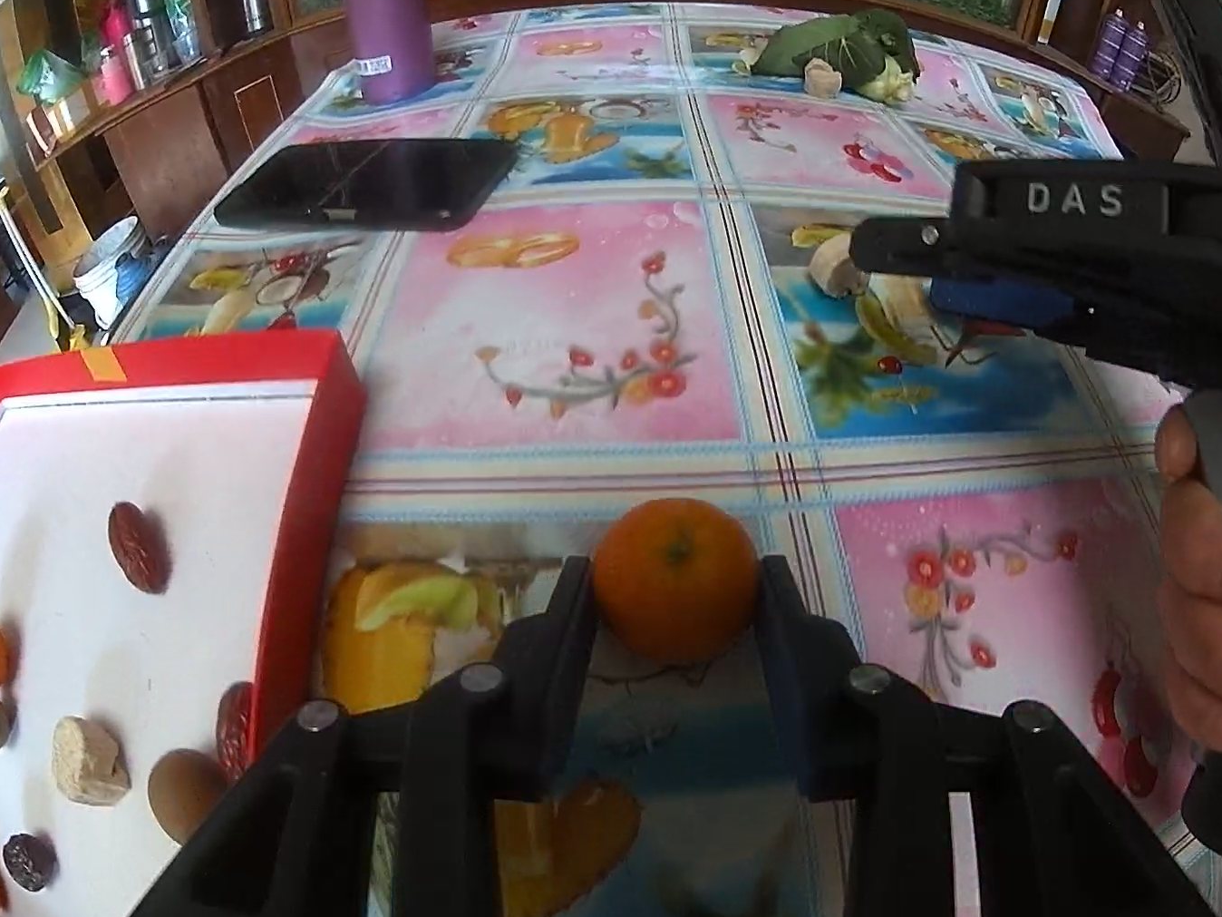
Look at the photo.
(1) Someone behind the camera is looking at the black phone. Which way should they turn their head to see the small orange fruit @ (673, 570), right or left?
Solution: right
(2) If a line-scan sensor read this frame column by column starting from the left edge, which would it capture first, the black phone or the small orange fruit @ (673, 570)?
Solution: the black phone
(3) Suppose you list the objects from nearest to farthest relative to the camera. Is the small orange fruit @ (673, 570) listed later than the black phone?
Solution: no
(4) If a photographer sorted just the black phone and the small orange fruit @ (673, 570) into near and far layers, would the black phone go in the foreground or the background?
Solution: the background
